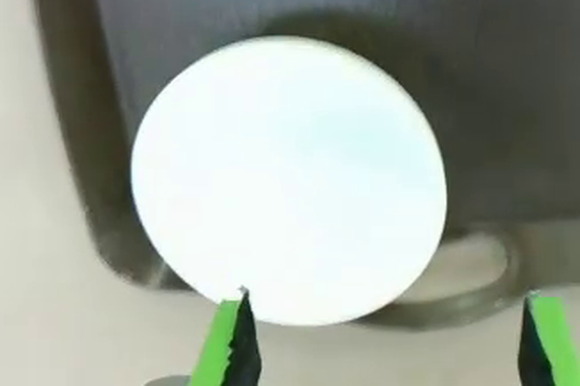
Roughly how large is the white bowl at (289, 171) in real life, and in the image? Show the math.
True span: about 11.1 cm
Edges: (132, 181), (443, 181)
Span in pixels = 443 - 132 = 311 px
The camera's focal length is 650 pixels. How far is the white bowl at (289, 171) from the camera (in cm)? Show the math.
Distance = focal length * true span / span in pixels = 650 * 11.1 / 311 = 23.2 cm
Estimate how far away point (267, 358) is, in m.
0.331
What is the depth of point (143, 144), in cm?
21.6
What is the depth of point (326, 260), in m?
0.231
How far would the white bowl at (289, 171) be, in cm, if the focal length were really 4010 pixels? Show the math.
Distance = focal length * true span / span in pixels = 4010 * 11.1 / 311 = 143.1 cm
